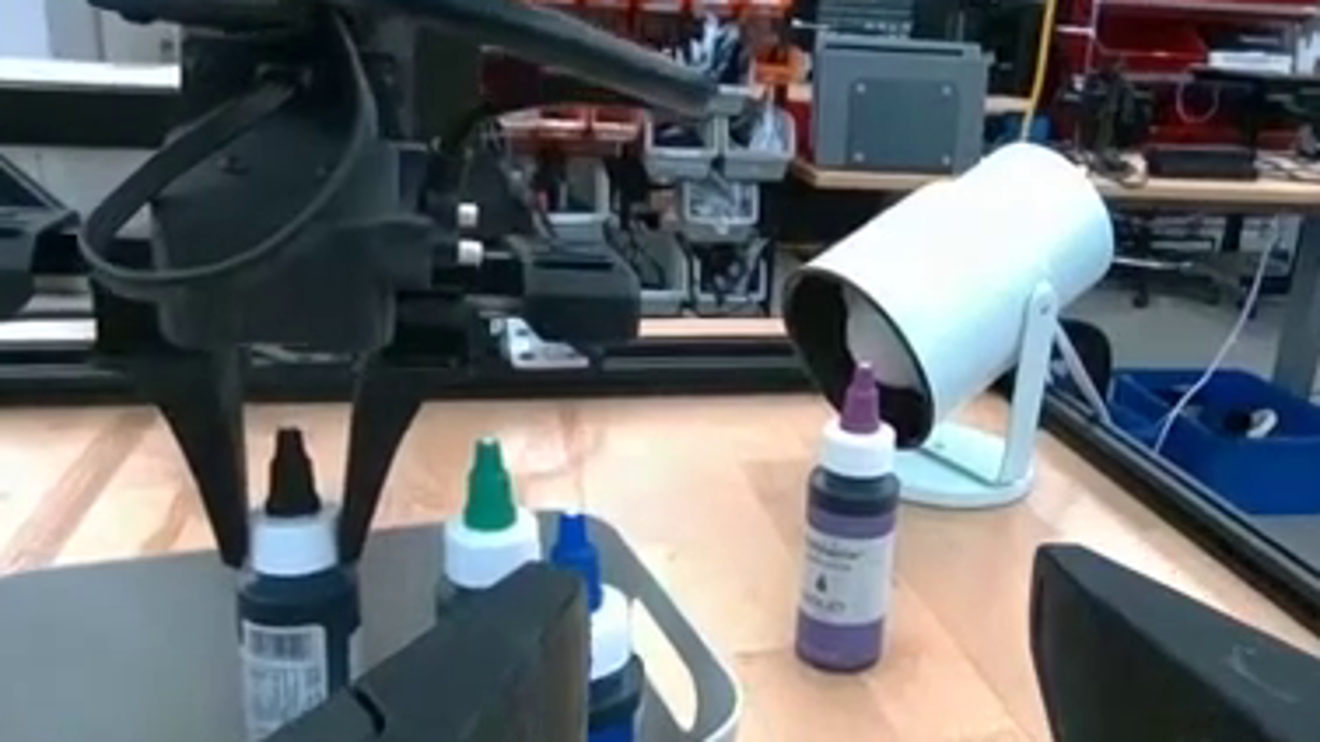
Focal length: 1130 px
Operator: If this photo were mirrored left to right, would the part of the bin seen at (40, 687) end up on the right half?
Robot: yes
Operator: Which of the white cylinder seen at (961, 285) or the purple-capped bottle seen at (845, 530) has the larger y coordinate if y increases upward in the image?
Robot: the white cylinder
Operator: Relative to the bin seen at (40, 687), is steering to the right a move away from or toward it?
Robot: away from
